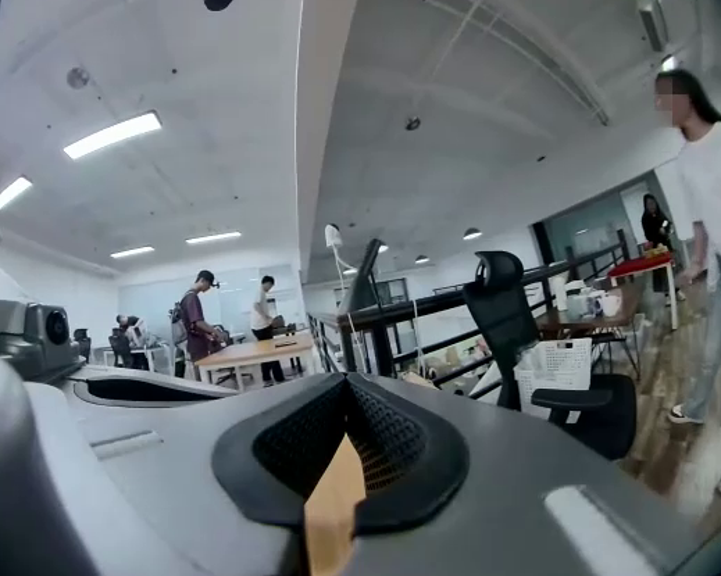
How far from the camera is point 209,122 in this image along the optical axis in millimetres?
1918

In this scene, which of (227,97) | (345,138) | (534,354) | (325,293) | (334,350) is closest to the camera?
(534,354)

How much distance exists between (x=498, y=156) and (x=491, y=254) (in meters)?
4.465

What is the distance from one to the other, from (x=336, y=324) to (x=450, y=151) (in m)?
4.109

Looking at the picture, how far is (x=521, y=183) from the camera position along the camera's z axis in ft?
14.864

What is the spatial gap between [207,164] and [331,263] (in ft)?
14.558

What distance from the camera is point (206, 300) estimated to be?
14.348ft

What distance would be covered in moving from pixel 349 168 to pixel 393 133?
103.9 cm

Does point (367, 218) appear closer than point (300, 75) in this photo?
No

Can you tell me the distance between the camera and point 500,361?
28.60 inches

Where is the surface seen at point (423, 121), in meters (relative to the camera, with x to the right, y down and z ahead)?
(0.991, -2.506, 2.599)

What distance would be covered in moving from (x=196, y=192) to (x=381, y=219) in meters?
4.613

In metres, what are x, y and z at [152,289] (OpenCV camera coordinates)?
(-4.768, 0.131, 3.595)

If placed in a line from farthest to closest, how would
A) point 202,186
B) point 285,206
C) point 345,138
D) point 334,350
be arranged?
point 285,206 > point 202,186 > point 345,138 > point 334,350

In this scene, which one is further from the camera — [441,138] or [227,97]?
[441,138]

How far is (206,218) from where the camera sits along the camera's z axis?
4176 mm

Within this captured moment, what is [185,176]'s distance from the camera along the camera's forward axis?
2.715 m

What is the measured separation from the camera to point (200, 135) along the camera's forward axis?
6.724ft

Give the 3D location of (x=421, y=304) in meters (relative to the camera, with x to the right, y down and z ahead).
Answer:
(0.286, 0.080, 0.976)

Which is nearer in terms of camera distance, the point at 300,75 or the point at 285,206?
the point at 300,75

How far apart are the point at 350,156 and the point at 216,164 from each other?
2312mm

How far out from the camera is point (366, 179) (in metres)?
3.926

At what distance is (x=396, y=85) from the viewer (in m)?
1.949
